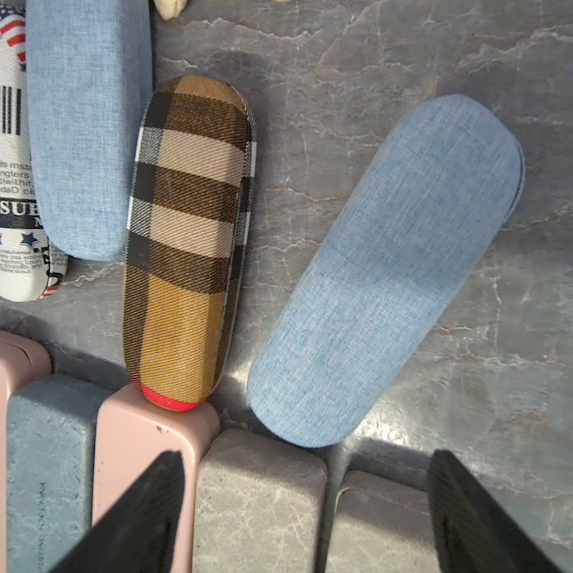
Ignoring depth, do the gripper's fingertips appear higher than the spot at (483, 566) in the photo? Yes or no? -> Yes.
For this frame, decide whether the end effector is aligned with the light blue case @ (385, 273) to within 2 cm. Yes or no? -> No.
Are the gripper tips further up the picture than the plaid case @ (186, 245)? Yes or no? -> No.
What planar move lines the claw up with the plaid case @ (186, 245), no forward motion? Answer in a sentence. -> Jog 5.4 cm to the left and 2.1 cm up.
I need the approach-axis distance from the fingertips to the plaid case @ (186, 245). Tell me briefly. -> Still 9.2 cm.
